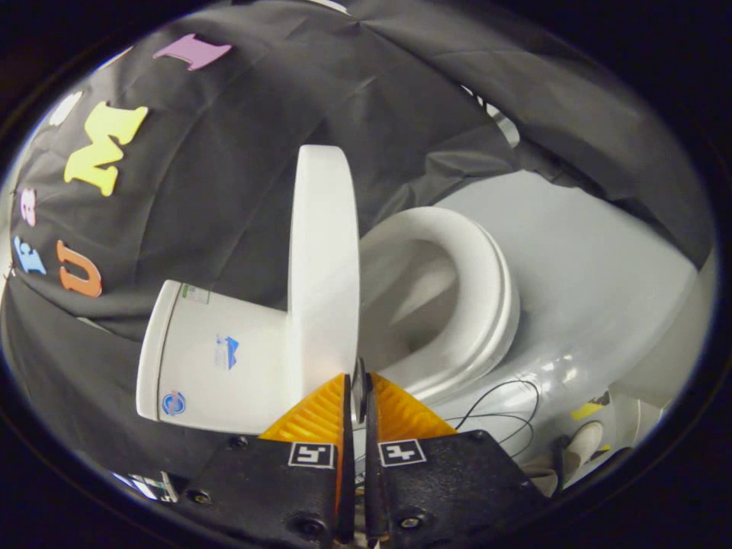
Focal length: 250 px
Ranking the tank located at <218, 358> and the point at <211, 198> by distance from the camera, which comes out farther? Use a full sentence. Out of the tank located at <218, 358> and the point at <211, 198>, the one further from the camera is the point at <211, 198>.
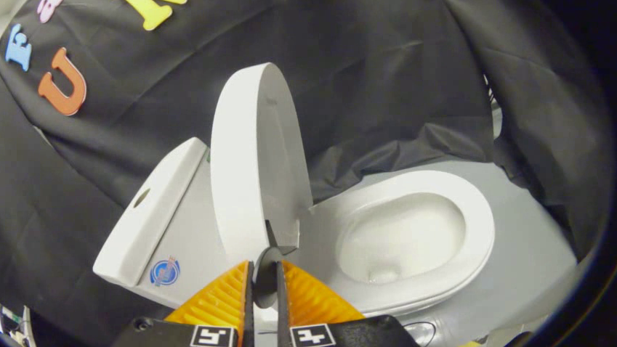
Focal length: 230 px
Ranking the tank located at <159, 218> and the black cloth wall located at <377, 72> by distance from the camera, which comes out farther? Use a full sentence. Out of the tank located at <159, 218> and the black cloth wall located at <377, 72>, the one further from the camera is the black cloth wall.
